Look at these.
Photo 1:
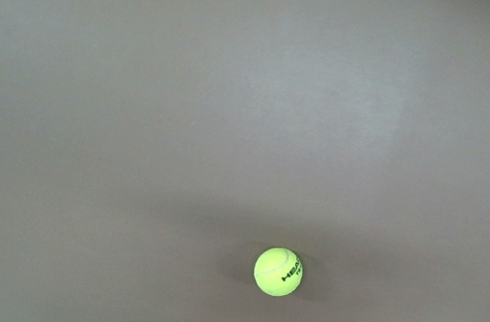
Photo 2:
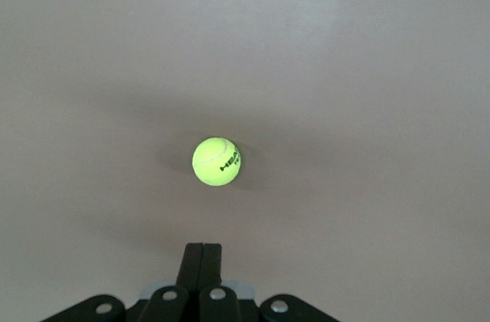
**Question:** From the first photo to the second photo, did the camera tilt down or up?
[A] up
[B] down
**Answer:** B

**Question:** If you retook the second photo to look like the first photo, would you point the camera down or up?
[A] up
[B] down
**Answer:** A

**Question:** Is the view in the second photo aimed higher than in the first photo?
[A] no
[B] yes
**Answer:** A

